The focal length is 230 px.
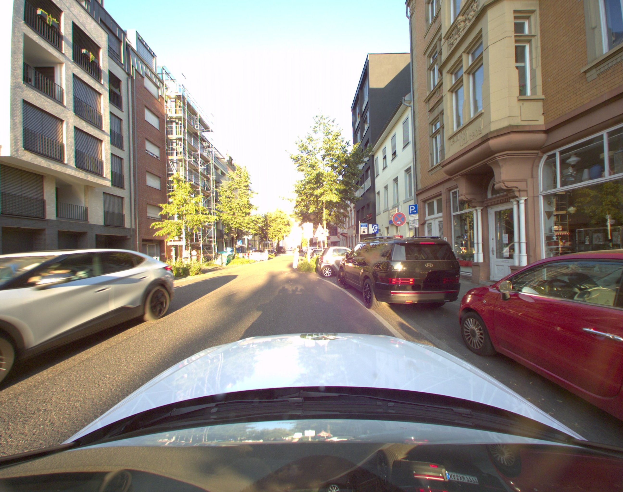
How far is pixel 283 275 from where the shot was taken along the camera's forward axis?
497 inches

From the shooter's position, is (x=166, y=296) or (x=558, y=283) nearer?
(x=558, y=283)

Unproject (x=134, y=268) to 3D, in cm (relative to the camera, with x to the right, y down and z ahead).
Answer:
(-364, 48, 468)

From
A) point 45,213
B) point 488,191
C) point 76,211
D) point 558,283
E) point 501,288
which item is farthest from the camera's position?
point 76,211

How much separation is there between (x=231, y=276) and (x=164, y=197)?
14.4m

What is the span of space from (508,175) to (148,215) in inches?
947

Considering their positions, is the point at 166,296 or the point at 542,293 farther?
the point at 166,296

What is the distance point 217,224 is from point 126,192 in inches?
702

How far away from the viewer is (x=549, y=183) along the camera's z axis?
663 cm

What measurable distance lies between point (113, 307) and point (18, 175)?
44.4ft

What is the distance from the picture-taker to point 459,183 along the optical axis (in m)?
8.48

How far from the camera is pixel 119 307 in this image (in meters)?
4.11

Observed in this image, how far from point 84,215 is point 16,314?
1606 centimetres

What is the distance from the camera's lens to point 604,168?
5.16 m

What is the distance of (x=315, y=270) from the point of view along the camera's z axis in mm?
14476

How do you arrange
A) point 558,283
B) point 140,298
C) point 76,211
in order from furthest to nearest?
point 76,211, point 140,298, point 558,283

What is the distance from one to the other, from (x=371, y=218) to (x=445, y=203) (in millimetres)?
12024

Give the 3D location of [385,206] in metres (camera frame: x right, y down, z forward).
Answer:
(5.90, -3.14, 19.73)

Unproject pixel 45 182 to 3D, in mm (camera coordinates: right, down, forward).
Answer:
(-14154, -3184, 12197)

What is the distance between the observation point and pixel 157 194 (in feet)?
69.7

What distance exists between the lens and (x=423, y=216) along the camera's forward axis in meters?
13.2

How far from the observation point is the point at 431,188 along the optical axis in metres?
12.0

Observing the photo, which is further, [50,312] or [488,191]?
[488,191]
